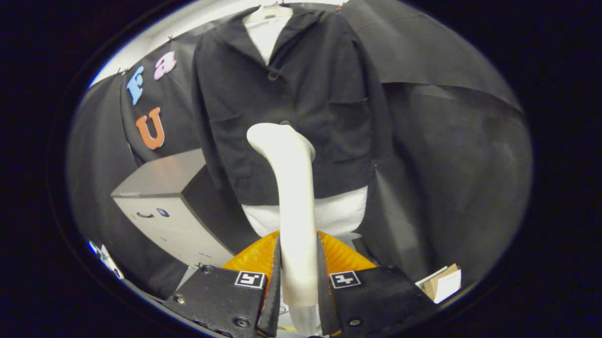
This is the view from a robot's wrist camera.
- What is the direct line distance between the surface at (412, 190) and the surface at (217, 206)? Round it.
- Around 79 cm.
- What is the direct line distance between the surface at (324, 159) and the surface at (367, 178)? Round it.
- Around 13 cm.
- What is the direct line distance between the surface at (306, 87) and the surface at (239, 167)? Round it.
- Around 25 cm.
